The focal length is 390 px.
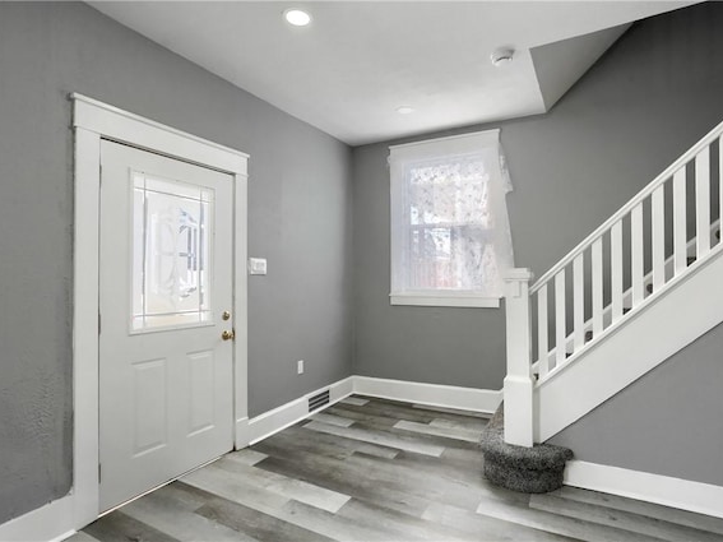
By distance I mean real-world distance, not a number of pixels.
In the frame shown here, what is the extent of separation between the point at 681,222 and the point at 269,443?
3.07 m

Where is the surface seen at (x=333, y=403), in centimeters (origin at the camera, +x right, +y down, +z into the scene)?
(-27, 133, 389)

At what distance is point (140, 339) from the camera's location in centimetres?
232

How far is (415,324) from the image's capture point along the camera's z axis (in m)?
3.96

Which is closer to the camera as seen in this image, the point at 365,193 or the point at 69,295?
the point at 69,295

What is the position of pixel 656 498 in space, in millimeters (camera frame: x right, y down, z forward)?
(1614, 1241, 2041)

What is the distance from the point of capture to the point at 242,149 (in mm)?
2972

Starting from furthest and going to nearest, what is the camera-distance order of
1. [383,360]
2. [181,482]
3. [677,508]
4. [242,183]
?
[383,360], [242,183], [181,482], [677,508]

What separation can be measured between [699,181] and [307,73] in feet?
8.13

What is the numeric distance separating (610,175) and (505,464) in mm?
2458

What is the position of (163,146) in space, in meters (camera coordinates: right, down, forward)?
(-1.19, -0.76, 2.41)

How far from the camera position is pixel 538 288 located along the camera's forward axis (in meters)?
2.44

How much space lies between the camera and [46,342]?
1.92 meters

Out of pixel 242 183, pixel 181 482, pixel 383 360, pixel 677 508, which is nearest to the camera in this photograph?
pixel 677 508

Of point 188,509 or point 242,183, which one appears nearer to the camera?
point 188,509

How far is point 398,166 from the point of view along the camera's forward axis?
158 inches

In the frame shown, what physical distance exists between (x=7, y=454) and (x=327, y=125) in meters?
3.14

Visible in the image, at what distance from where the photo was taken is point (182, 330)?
101 inches

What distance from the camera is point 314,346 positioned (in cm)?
371

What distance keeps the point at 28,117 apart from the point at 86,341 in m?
1.09

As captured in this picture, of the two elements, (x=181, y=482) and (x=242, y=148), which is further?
(x=242, y=148)

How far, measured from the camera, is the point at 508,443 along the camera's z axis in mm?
2348

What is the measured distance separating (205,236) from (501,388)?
2834mm
